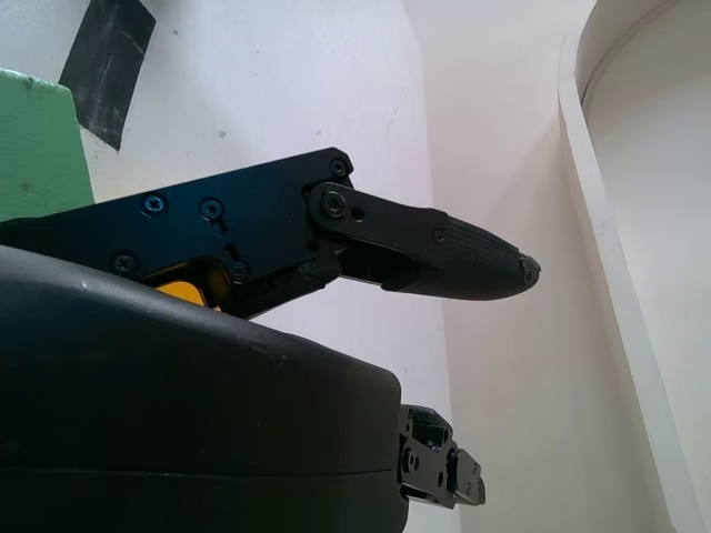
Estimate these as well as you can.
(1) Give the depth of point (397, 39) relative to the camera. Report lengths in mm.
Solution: Depth: 746 mm.
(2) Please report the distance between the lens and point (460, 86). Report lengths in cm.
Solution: 110.0 cm, roughly.
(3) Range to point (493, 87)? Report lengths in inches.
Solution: 42.1 in from the camera.
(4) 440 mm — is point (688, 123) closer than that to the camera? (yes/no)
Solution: no
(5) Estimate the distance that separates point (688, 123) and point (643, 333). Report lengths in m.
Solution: About 0.507 m.
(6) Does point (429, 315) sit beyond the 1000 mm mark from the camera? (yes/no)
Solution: no
